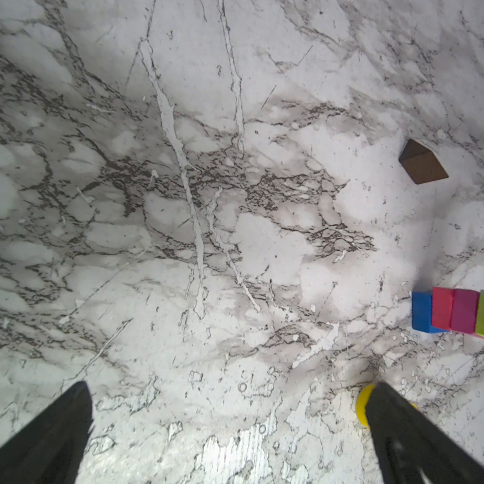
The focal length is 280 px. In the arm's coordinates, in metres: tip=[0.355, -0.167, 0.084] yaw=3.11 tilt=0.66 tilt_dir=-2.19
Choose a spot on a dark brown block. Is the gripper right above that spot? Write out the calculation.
Dark brown block: at (425, 170)
Where the gripper would land: (172, 338)
Gap right in the image: about 0.206 m
Gap up in the image: about 0.113 m
Image right, in the arm's axes = (cos(yaw), sin(yaw)) = (cos(3.11), sin(3.11)) = (-1.000, 0.032)
Image up, in the arm's axes = (-sin(yaw), cos(yaw)) = (-0.032, -1.000)
Move = gap right * image right + gap up * image up = 0.206 * (-1.000, 0.032) + 0.113 * (-0.032, -1.000) = (-0.210, -0.106) m
Goal = tip + move = (0.355, -0.167) + (-0.210, -0.106) = (0.145, -0.273) m
Length of the move = sqrt((-0.210)^2 + (-0.106)^2) = 0.235 m
Lined up (within 0.02 m)? 0.235 >= 0.02, so no
